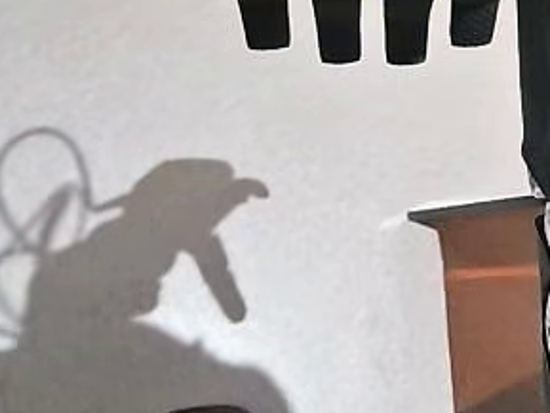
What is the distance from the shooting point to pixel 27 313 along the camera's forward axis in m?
0.596

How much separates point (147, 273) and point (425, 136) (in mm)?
324

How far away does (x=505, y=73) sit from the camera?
28.23 inches

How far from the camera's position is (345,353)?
632mm

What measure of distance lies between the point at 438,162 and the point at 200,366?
0.320m

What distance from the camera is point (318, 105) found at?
2.198ft

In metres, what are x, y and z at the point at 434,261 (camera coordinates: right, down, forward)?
(0.171, 0.060, 0.662)

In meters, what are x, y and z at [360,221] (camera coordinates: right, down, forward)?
(0.091, 0.017, 0.656)

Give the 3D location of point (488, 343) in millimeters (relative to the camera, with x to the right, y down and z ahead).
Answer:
(221, 142, 647)

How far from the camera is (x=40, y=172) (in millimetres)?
616

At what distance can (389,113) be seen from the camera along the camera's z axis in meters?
0.682

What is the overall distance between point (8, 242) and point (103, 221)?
3.09 inches

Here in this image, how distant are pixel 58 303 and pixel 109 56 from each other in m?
0.239

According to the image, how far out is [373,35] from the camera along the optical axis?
2.282 feet

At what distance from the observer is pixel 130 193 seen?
62.5 cm

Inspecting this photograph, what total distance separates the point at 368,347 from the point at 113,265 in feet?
0.837

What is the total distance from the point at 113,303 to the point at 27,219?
10.8 centimetres

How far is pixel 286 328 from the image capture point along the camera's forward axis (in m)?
0.627
